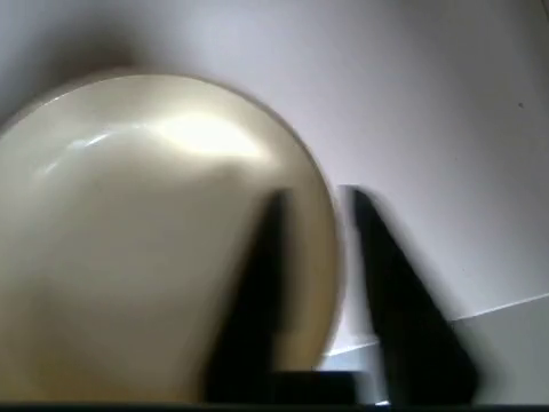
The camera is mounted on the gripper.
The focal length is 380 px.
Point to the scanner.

No scanner visible.

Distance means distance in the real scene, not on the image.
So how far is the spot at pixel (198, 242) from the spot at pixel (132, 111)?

5.7 cm.

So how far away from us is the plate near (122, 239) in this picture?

15.0 cm.

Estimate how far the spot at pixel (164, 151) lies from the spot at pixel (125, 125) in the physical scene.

1.8 cm.

